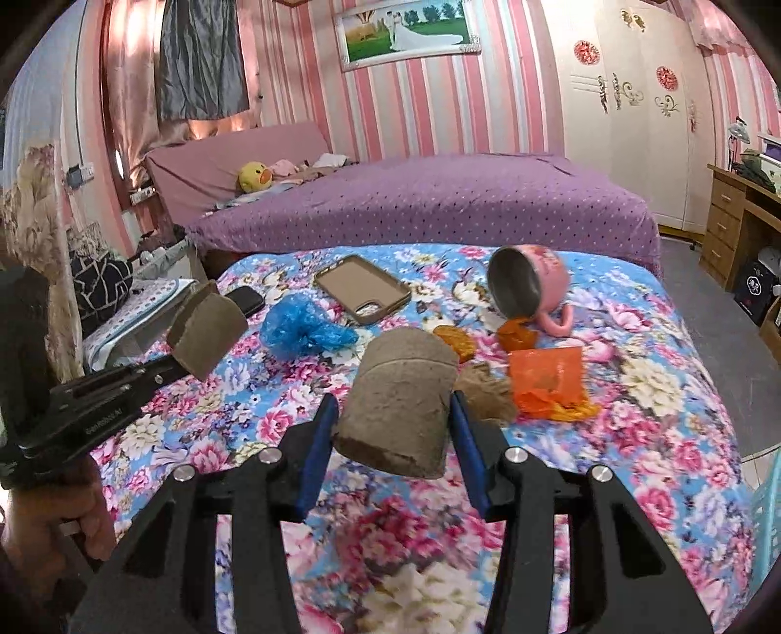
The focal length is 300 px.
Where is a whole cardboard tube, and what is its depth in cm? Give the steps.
Pixel: (398, 405)
Edge pixels: (350, 391), (449, 409)
Span in the image = √((449 − 350)² + (409 − 391)²) = 101 px
True span ≈ 4.0 cm
Distance = focal length × true span ÷ span in the image = 300 × 4.0 ÷ 101 = 11.9 cm
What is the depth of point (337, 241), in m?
1.082
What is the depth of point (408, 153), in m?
2.607
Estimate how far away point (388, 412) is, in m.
0.106
